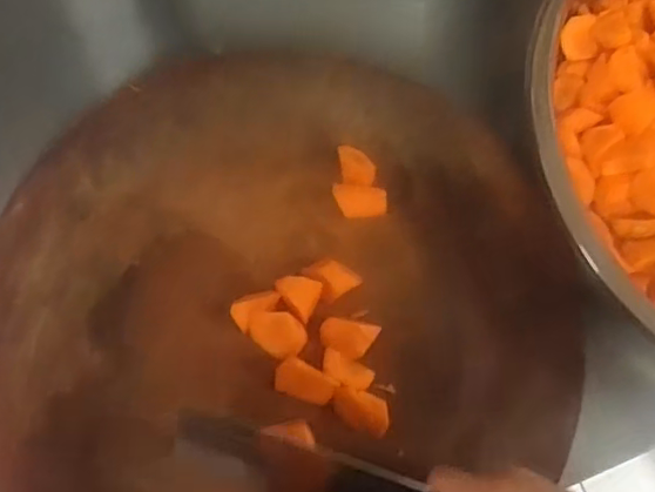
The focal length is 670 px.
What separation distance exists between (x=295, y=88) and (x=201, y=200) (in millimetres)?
128

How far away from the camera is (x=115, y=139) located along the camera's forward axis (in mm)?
574

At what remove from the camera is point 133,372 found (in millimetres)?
527

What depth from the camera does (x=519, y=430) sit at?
517 mm

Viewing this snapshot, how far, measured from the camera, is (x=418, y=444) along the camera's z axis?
1.693 ft

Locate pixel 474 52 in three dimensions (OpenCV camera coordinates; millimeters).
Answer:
(170, -223, 762)

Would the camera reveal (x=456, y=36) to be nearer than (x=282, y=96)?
No

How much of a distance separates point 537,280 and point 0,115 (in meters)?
0.541

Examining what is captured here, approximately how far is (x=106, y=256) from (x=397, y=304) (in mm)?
242

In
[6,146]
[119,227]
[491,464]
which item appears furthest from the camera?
[6,146]

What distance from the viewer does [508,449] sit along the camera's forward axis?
1.680ft

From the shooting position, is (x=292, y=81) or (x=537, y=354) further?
(x=292, y=81)

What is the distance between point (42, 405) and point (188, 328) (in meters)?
0.120

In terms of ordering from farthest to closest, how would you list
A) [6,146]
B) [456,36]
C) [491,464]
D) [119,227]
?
1. [456,36]
2. [6,146]
3. [119,227]
4. [491,464]

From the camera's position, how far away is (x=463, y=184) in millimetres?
565

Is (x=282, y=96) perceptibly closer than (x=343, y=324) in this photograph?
No

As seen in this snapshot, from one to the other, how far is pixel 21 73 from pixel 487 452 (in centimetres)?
57.5

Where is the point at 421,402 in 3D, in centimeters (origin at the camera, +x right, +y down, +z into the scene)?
(7.4, 12.2, 52.3)

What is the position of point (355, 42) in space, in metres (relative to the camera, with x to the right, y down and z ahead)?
(0.032, -0.238, 0.776)

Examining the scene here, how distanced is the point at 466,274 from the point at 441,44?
33.8cm

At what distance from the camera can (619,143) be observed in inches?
21.84

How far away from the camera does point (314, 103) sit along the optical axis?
1.909 feet

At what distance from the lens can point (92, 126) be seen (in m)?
0.576
